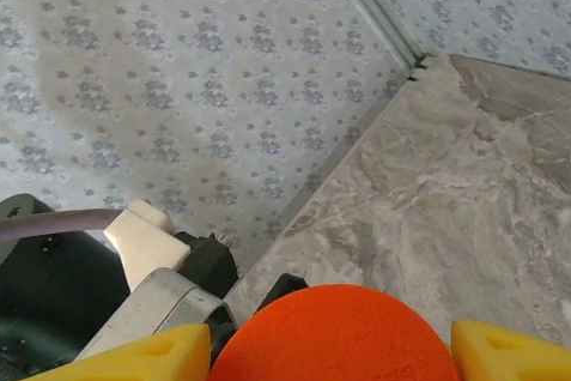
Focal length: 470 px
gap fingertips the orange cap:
1 cm
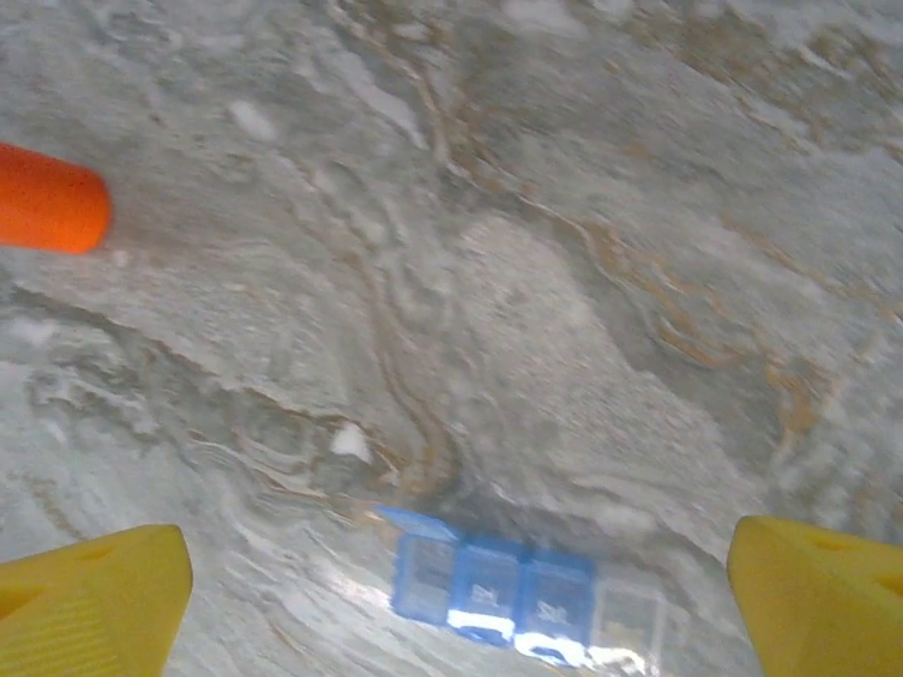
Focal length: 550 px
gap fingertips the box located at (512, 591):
15 cm
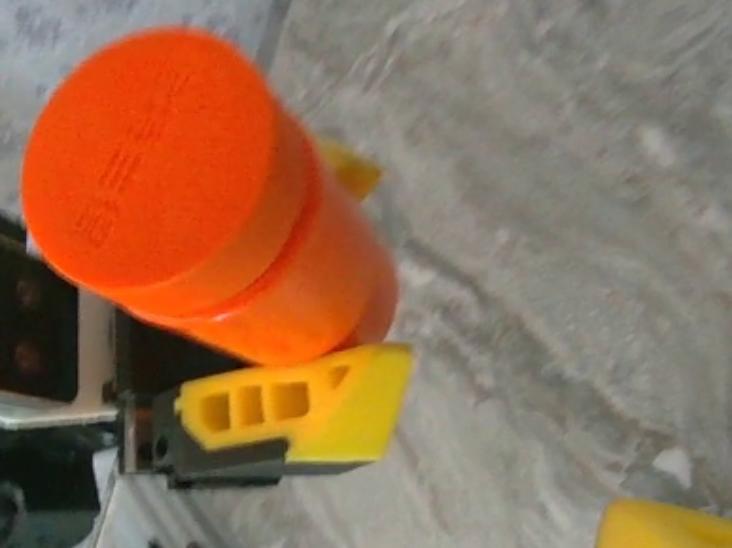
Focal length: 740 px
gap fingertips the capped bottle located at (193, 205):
6 cm
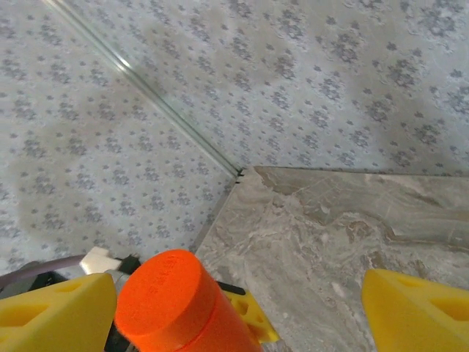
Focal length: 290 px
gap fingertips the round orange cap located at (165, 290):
6 cm
